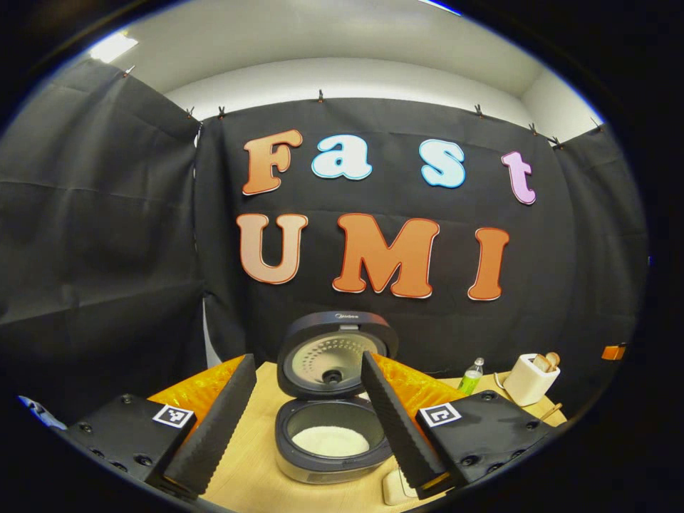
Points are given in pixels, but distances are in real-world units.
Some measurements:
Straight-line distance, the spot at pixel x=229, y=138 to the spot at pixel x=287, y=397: 51.9 inches.
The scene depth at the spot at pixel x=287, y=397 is 24.1 inches.
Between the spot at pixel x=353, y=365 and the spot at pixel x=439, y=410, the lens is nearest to the spot at pixel x=439, y=410.
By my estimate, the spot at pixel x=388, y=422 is 3.3 inches from the camera.
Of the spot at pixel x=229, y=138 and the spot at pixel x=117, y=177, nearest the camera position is the spot at pixel x=117, y=177.
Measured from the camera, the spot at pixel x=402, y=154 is 31.1 inches away.
